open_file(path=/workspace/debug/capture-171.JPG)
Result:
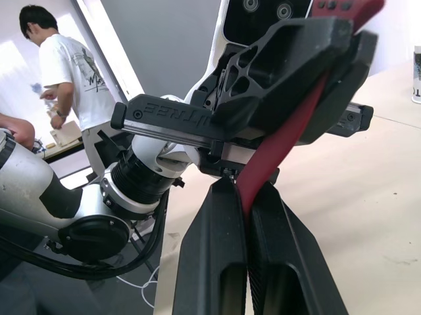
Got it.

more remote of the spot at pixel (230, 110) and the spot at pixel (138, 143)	The spot at pixel (138, 143).
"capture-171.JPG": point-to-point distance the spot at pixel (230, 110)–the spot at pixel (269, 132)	2.0 centimetres.
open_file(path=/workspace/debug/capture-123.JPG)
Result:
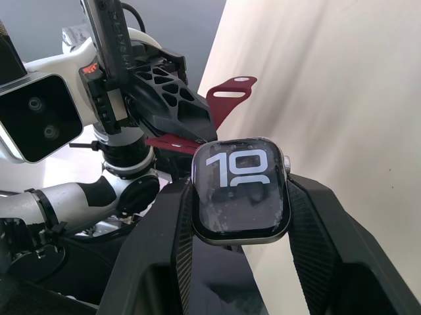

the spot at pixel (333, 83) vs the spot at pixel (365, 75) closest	The spot at pixel (365, 75).
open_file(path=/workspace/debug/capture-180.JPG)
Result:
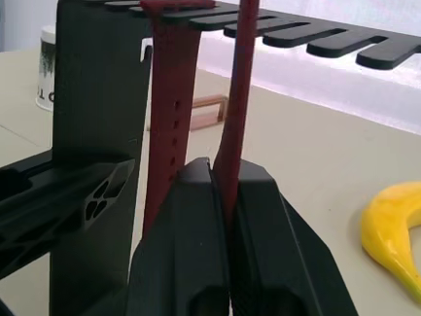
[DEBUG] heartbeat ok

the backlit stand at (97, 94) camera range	12.9 centimetres.
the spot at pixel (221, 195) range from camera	7.4 centimetres.
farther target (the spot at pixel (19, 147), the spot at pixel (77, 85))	The spot at pixel (19, 147).
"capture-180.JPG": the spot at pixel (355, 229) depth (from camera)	32.9 centimetres.
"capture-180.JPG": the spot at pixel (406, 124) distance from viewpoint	70.2 centimetres.
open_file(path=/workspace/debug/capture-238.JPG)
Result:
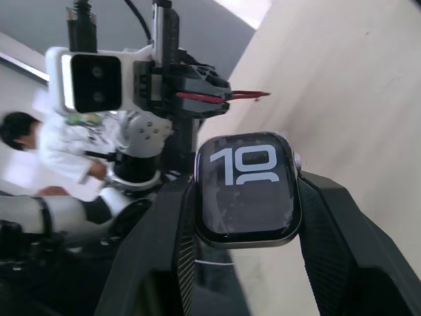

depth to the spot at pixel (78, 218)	30.5 centimetres.
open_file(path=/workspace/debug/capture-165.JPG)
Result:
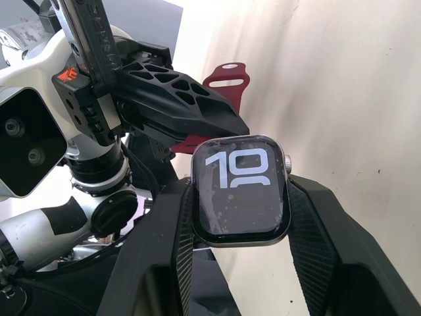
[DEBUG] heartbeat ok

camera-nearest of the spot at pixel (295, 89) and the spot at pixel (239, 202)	The spot at pixel (239, 202).
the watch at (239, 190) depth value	9.2 centimetres.
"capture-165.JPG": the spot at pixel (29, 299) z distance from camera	24.4 centimetres.
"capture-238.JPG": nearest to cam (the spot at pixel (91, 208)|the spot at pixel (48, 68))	The spot at pixel (48, 68).
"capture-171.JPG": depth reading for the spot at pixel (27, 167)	22.8 centimetres.
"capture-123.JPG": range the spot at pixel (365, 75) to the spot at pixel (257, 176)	11.9 centimetres.
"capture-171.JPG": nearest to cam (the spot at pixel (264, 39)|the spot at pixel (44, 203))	The spot at pixel (264, 39).
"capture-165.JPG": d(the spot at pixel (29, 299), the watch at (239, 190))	26.8 centimetres.
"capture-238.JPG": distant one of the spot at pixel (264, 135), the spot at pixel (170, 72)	The spot at pixel (170, 72).
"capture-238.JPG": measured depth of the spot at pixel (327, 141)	25.9 centimetres.
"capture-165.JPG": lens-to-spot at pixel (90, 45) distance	11.3 centimetres.
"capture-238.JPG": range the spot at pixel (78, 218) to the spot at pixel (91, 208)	2.1 centimetres.
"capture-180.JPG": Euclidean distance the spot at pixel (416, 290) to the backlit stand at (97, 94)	24.6 centimetres.
